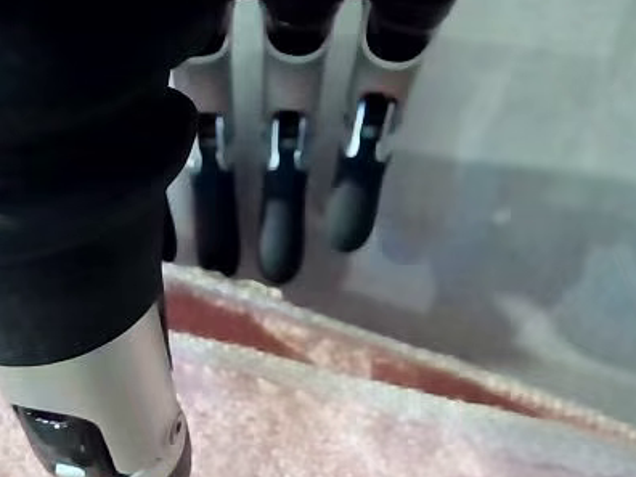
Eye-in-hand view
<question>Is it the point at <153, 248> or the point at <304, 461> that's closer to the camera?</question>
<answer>the point at <153, 248></answer>
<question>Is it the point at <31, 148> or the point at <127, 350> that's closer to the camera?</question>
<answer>the point at <31, 148></answer>
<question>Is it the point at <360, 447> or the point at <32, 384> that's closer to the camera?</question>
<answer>the point at <32, 384></answer>
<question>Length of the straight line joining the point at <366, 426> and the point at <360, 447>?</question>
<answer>0.6cm</answer>
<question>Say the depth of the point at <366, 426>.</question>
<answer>15.1cm</answer>
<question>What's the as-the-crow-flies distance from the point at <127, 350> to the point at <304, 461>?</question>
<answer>9.3cm</answer>
